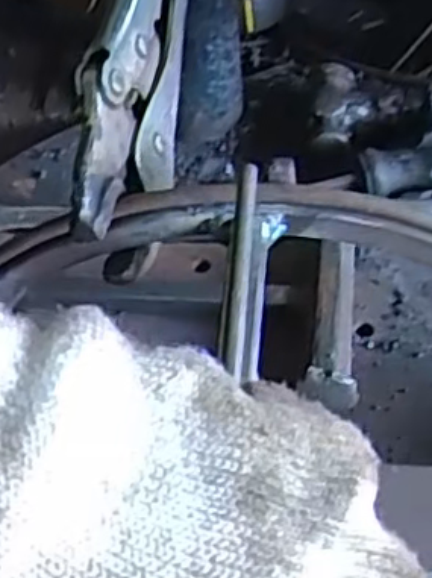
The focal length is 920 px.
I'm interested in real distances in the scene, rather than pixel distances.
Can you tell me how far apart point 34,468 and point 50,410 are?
0.034ft

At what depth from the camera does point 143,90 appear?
0.993 feet

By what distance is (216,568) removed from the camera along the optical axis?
14.6 centimetres

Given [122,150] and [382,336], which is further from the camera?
[382,336]

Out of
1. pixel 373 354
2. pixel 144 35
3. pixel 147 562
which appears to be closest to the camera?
pixel 147 562

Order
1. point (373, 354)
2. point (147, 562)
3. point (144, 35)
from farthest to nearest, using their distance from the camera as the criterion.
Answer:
point (373, 354) > point (144, 35) > point (147, 562)

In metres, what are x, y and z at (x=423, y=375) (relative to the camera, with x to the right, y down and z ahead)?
(0.085, 0.035, 0.374)

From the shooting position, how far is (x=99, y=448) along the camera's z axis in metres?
0.151

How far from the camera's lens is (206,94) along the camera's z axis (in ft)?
1.585

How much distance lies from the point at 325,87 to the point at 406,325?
0.551ft

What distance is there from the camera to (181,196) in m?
0.268

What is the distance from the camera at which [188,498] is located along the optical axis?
152mm

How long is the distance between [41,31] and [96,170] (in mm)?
376

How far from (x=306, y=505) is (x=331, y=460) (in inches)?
0.70

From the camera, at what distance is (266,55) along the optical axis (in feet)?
1.905

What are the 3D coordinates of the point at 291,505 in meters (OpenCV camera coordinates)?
(0.013, 0.038, 0.161)

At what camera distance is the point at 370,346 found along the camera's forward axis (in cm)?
38.3

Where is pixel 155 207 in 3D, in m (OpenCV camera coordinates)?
(-0.017, -0.024, 0.270)

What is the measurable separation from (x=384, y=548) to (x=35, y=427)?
0.072m

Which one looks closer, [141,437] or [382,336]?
[141,437]

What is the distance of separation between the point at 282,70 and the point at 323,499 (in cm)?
42.1

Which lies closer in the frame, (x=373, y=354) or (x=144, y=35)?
(x=144, y=35)

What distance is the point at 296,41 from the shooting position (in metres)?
0.608
